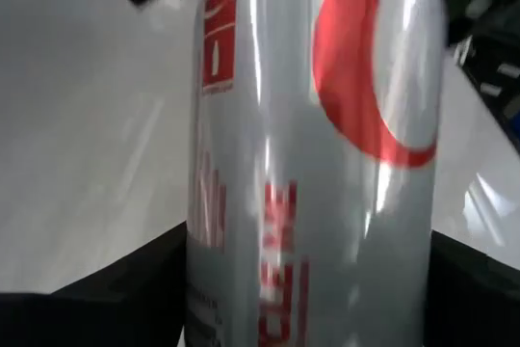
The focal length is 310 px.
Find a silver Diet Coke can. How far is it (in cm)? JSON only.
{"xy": [316, 104], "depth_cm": 5.9}
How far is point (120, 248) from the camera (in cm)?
17.0
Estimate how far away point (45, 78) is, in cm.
23.7
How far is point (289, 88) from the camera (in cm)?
5.9
